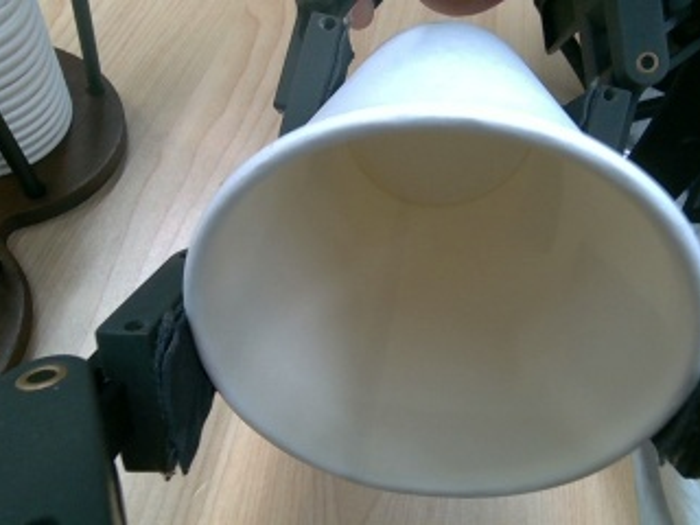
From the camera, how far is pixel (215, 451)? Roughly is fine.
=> approximately 18 cm
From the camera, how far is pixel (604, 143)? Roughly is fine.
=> approximately 11 cm
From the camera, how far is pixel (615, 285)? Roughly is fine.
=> approximately 8 cm
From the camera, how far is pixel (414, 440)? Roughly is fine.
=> approximately 9 cm
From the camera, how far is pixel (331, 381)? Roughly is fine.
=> approximately 9 cm
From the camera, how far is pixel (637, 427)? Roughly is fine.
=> approximately 7 cm
